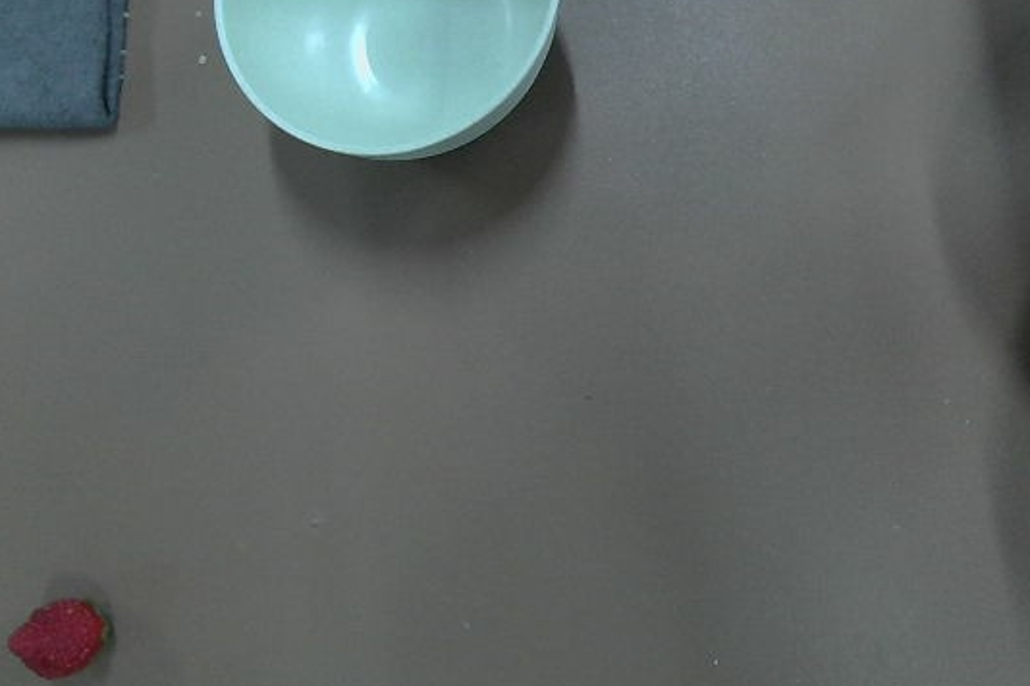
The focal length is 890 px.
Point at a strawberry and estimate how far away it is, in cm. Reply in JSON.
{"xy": [58, 638], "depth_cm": 36.6}
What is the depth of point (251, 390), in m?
0.38
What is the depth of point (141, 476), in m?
0.39
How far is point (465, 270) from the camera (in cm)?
37.5
